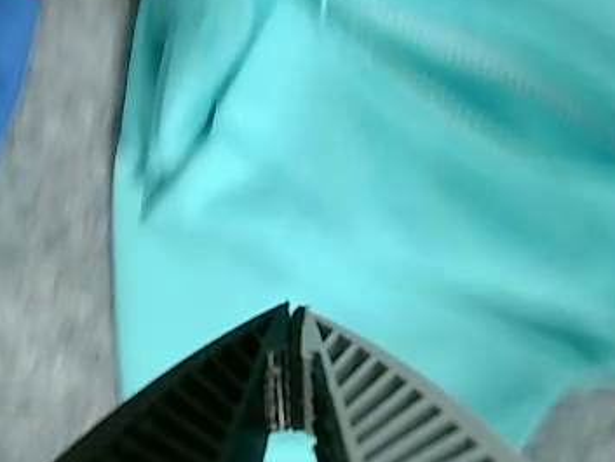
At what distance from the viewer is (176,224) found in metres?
0.196

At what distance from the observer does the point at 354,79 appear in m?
0.174

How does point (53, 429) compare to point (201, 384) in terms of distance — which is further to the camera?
point (53, 429)

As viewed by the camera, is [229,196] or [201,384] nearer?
[201,384]

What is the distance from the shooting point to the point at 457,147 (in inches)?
7.30

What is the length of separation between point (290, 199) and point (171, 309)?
0.045 meters

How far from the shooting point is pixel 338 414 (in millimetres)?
102

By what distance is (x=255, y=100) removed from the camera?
181mm

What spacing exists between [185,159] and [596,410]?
0.130 meters

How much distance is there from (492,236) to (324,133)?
0.161 ft

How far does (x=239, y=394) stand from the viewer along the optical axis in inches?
4.23

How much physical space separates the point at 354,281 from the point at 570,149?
0.202 feet

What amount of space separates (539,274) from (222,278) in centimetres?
8.0

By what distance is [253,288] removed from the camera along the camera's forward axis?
0.205m

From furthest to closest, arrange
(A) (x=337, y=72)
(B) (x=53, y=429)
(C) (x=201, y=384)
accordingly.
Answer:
(B) (x=53, y=429)
(A) (x=337, y=72)
(C) (x=201, y=384)

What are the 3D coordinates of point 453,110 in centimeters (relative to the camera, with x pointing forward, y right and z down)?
(18.0, 3.4, -2.8)

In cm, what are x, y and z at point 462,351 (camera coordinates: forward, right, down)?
(20.8, 4.1, 3.1)

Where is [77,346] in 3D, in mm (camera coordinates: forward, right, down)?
(212, -61, 30)

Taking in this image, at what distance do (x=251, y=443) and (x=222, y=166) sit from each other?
9.2cm

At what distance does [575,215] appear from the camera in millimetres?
190

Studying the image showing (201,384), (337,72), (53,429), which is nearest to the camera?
(201,384)

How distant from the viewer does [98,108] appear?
0.189 metres
